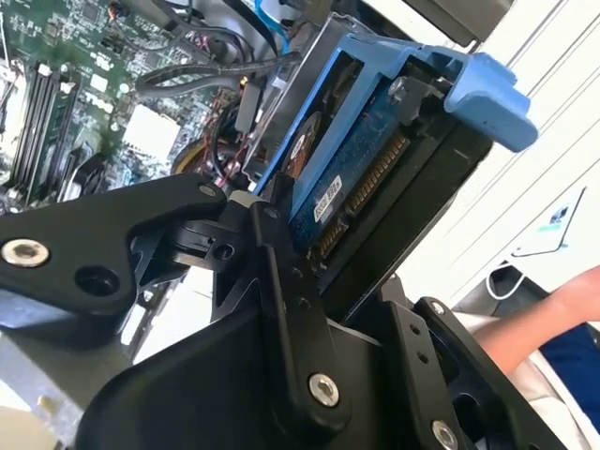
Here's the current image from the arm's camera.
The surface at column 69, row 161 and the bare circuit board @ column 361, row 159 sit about 38 cm from each other.
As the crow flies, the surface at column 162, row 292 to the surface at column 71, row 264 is 36 cm.
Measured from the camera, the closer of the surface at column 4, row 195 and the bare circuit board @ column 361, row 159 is the bare circuit board @ column 361, row 159.
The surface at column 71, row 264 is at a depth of 6 cm.
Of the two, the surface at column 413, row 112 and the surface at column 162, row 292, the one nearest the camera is the surface at column 413, row 112.
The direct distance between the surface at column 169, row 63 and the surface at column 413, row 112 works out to 31 cm.
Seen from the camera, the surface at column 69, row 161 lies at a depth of 38 cm.
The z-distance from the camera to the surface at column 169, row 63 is 34 cm.
